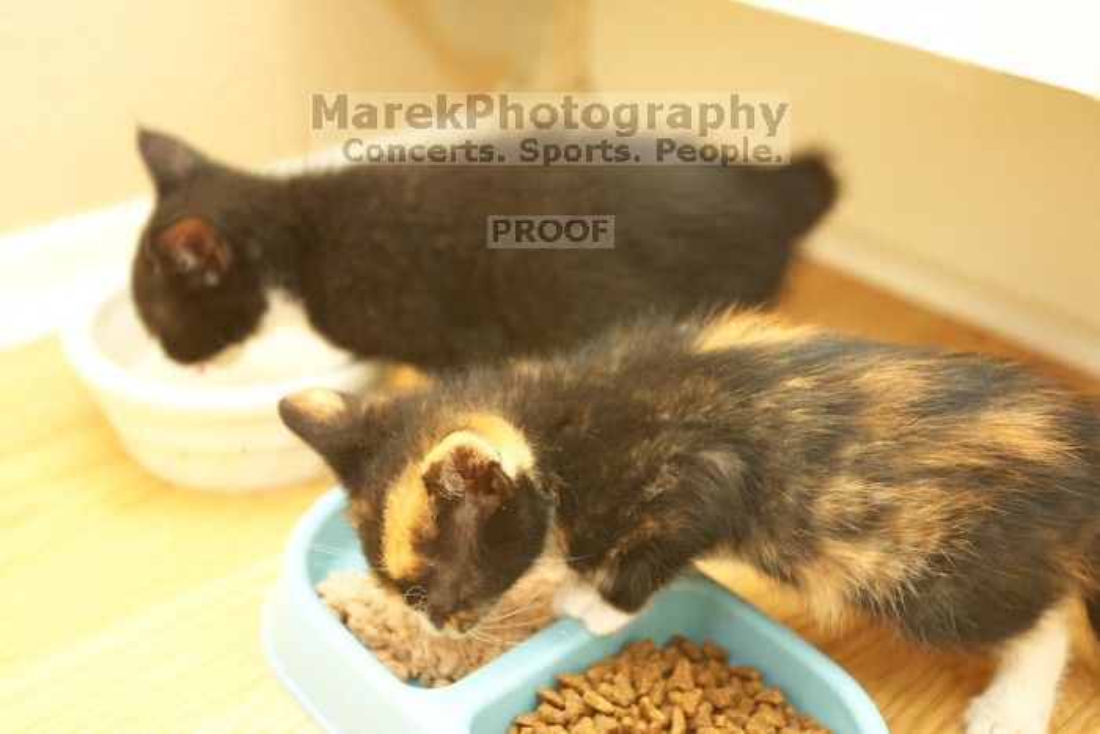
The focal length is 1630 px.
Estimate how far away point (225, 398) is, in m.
0.688
